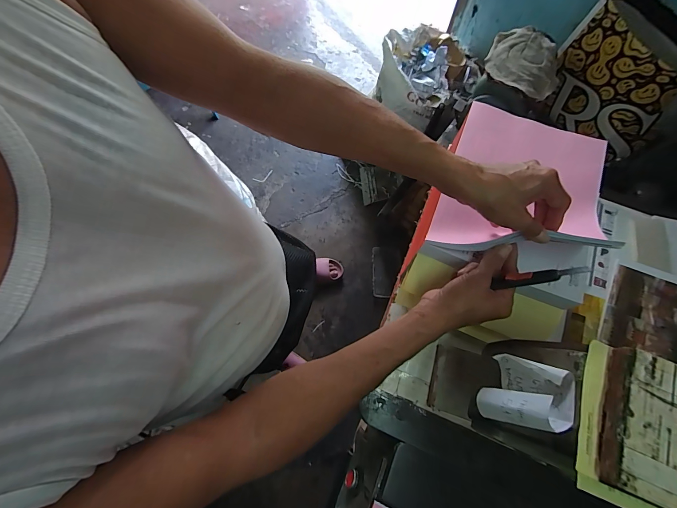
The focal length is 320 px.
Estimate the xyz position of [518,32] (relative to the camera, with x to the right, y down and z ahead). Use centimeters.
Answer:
(44.7, -55.2, 78.6)

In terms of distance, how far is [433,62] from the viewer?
1.180 meters

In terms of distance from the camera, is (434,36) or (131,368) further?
(434,36)

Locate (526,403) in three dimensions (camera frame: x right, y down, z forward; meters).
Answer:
(0.166, 0.132, 0.280)

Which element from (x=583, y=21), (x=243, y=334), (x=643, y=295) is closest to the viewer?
(x=243, y=334)

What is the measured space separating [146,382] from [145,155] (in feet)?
0.476

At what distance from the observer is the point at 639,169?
73.6cm

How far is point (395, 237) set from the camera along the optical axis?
5.050 ft

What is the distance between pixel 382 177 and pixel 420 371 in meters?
1.342

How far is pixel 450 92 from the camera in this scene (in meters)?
1.132

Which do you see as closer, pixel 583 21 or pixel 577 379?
pixel 577 379

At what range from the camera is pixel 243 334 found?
356mm

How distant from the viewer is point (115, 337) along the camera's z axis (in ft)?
0.588

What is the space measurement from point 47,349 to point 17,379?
0.015 metres

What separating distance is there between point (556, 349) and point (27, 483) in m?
0.394

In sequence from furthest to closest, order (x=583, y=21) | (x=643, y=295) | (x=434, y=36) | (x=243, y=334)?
(x=434, y=36) → (x=583, y=21) → (x=643, y=295) → (x=243, y=334)

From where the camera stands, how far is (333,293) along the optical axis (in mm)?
1502

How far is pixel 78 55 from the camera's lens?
0.167 m

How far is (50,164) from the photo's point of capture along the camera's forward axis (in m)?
0.152

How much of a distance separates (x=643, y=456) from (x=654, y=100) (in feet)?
2.989

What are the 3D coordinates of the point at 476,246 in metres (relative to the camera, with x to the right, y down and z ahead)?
(0.178, -0.010, 0.408)

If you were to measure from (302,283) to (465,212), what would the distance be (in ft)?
0.895

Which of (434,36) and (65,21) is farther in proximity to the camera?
(434,36)
